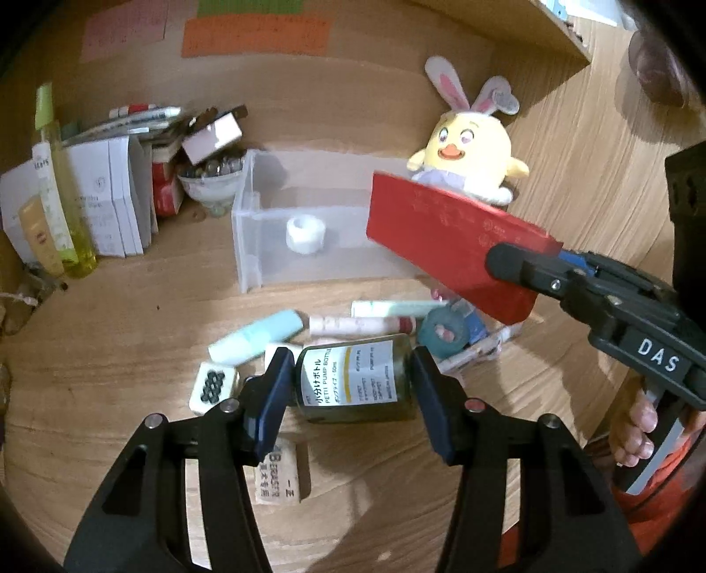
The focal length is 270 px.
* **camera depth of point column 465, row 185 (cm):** 33.9
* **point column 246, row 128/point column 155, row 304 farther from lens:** point column 246, row 128
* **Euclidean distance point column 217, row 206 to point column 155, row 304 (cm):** 16.3
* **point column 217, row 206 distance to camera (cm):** 30.4
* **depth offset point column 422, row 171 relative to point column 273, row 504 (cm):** 25.4
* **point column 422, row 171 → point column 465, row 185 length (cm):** 6.5
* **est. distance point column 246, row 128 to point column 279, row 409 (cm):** 38.8
